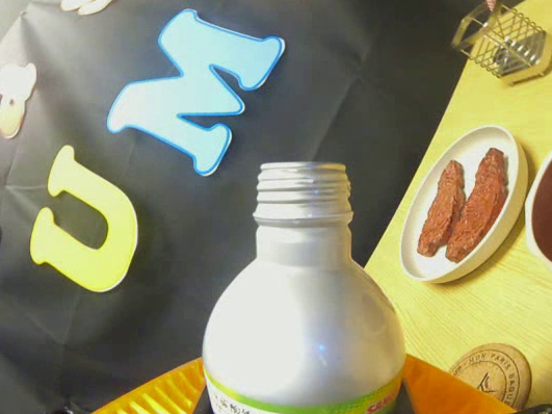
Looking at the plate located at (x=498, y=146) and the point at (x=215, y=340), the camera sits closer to the point at (x=215, y=340).
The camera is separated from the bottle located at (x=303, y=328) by 3 inches.
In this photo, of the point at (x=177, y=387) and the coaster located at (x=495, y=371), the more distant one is the coaster located at (x=495, y=371).
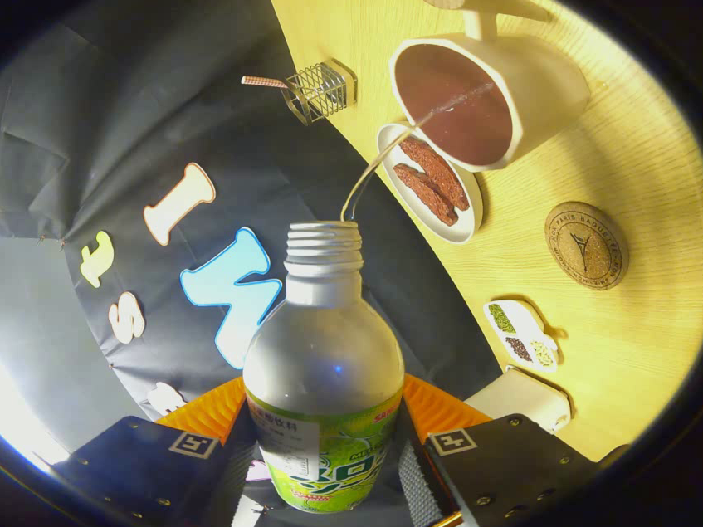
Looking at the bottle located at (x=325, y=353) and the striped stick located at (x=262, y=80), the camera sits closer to the bottle.
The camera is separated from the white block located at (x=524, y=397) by 13 inches.
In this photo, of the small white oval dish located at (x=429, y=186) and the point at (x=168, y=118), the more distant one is the point at (x=168, y=118).
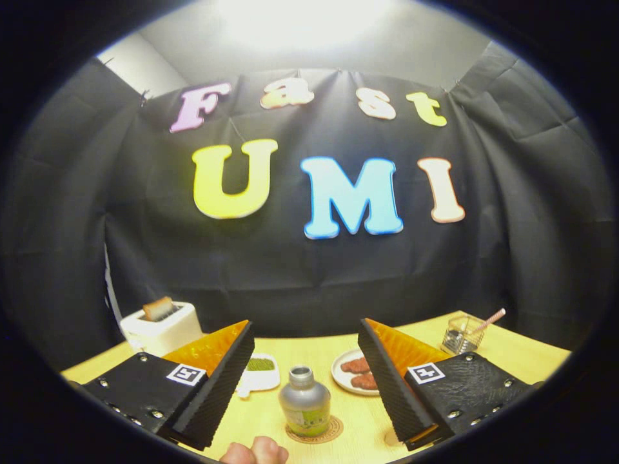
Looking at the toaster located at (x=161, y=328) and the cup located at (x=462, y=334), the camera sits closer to the toaster.
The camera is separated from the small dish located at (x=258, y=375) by 13 inches.
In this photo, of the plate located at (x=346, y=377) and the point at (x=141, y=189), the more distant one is the point at (x=141, y=189).
